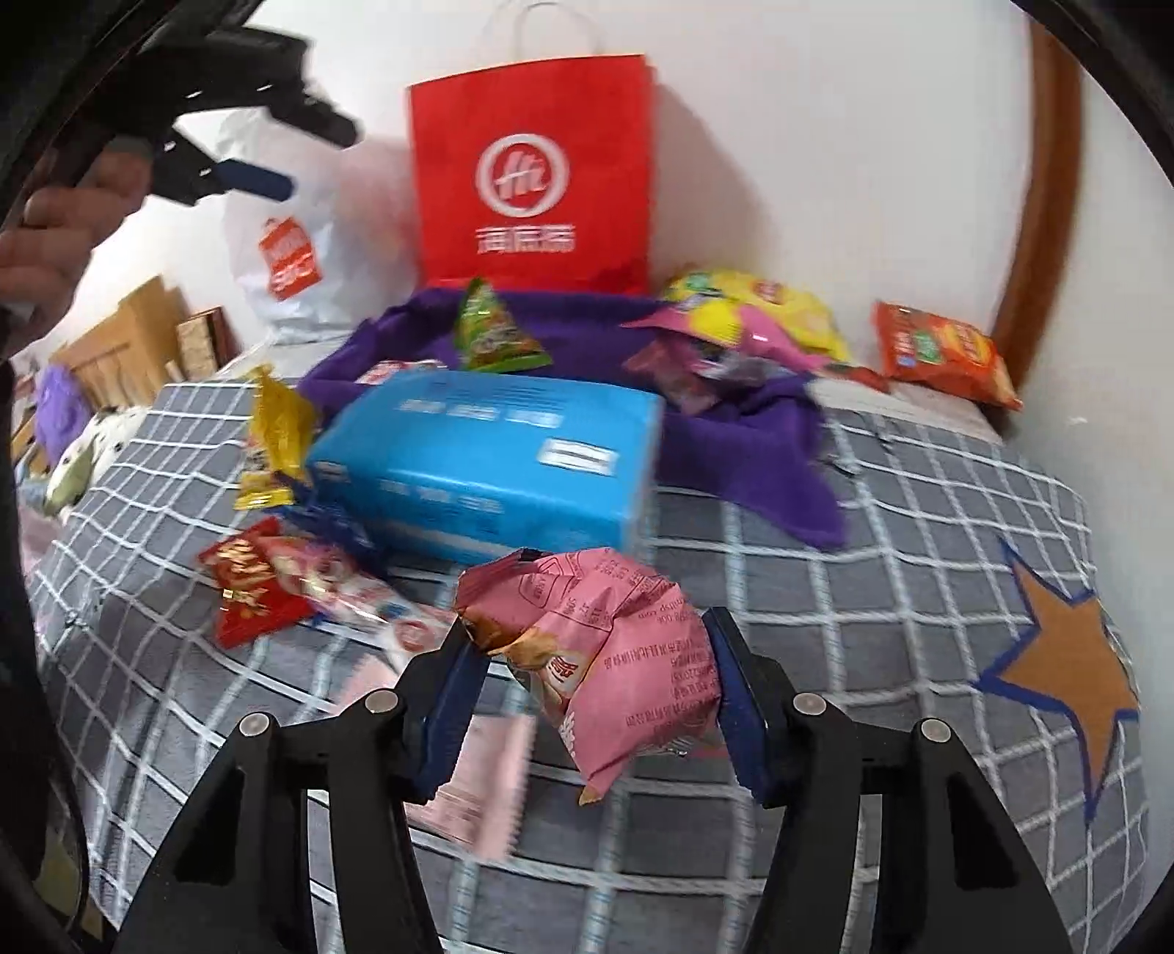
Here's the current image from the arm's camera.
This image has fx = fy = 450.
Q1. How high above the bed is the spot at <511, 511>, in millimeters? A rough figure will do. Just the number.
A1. 46

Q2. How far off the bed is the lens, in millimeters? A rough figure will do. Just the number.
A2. 163

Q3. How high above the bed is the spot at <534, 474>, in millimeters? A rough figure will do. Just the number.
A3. 55

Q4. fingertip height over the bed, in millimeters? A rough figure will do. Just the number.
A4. 47

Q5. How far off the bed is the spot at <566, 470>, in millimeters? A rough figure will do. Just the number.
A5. 55

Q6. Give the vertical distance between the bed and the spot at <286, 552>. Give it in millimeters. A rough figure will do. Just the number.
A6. 27

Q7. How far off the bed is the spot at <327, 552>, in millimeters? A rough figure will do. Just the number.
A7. 24

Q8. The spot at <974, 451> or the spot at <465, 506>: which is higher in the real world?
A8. spot at <465, 506>

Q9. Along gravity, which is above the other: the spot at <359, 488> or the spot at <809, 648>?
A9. spot at <359, 488>

